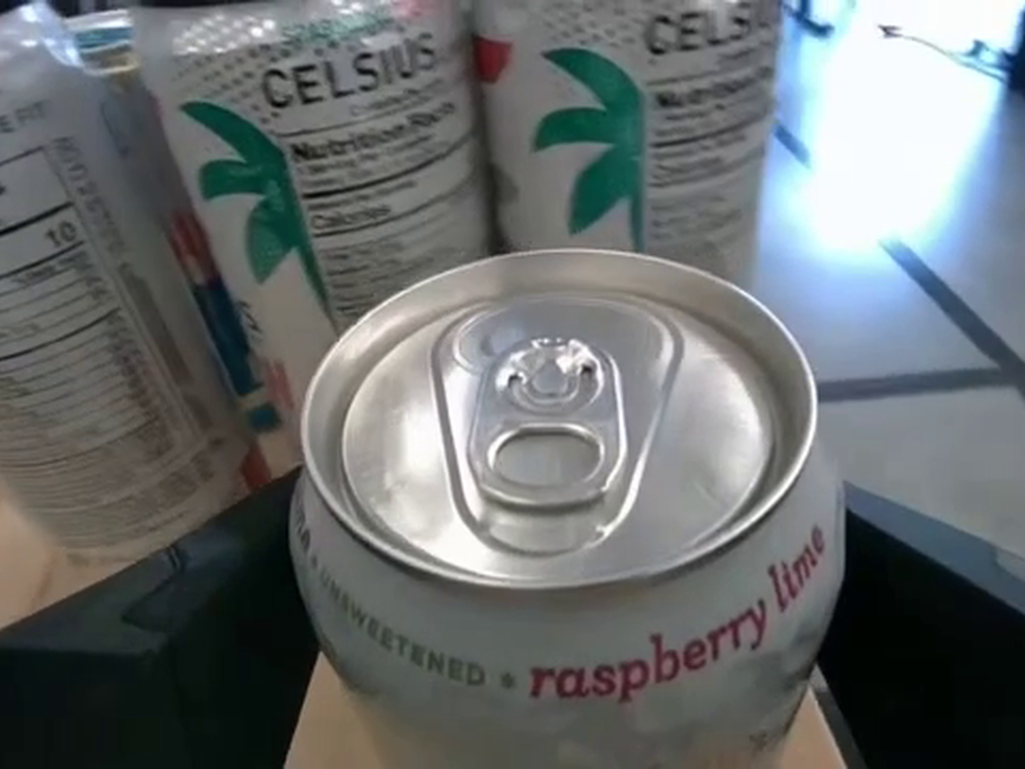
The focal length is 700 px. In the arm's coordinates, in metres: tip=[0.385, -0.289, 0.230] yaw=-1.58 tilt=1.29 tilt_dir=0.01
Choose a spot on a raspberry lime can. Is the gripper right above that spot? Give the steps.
Raspberry lime can: at (562, 447)
Spot straight below the gripper: (573, 501)
Error right in the image ≈ -0.003 m
Error up in the image ≈ -0.021 m (as if seen from straight overhead; perspective puts the point's pixel above the landing spot)
Image right, in the arm's axes = (cos(yaw), sin(yaw)) = (cos(-1.58), sin(-1.58)) = (-0.009, -1.000)
Image up, in the arm's axes = (-sin(yaw), cos(yaw)) = (1.000, -0.009)
Move = error right · image right + error up · image up = -0.003 · (-0.009, -1.000) + (-0.021) · (1.000, -0.009) = (-0.021, 0.003) m
Target = tip + move = (0.385, -0.289) + (-0.021, 0.003) = (0.364, -0.286) m
Distance to move = √((-0.021)² + 0.003²) = 0.021 m
Lined up (within 0.02 m)? 0.021 ≥ 0.02, so no
